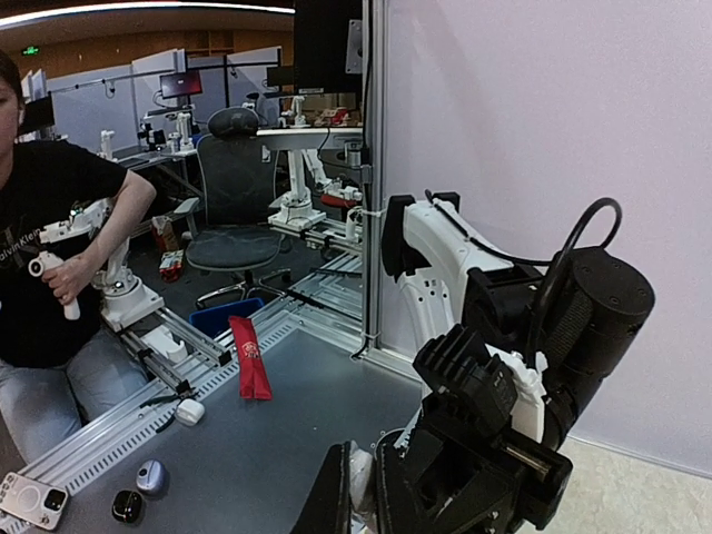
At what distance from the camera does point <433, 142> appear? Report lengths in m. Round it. I'd say 0.55 metres.
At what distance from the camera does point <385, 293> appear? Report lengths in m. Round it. I'd say 0.72 metres.
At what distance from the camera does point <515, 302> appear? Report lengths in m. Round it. I'd say 0.27 metres.
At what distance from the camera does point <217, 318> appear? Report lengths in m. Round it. I'd say 1.49 metres.
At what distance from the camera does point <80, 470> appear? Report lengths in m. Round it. I'd say 0.46 metres.
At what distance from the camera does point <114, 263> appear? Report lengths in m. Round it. I'd say 0.77 metres.
